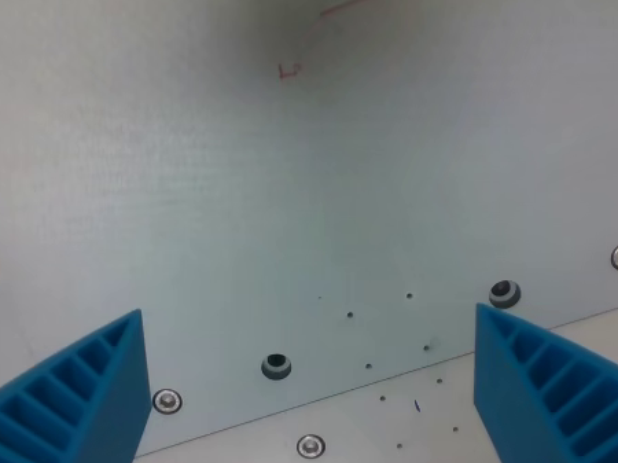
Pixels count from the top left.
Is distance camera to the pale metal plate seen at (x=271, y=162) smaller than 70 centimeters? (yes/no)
Yes
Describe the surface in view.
It is a smooth, pale grey metal-looking surface with small holes and round fittings near one edge.
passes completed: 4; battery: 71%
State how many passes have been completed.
4 passes
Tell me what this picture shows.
Two blue ribbed gripper fingers reach in over a mostly bare grey plate that has small dark holes, round fittings and a few red marks.
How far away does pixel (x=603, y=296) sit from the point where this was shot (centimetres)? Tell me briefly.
Somewhere near 40 centimeters.
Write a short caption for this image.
Blue gripper fingers above a bare grey plate
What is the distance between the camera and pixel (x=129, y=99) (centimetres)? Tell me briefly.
The camera is 36 centimeters from pixel (x=129, y=99).
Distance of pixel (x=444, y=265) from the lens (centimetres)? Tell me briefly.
Its depth is about 39 centimeters.
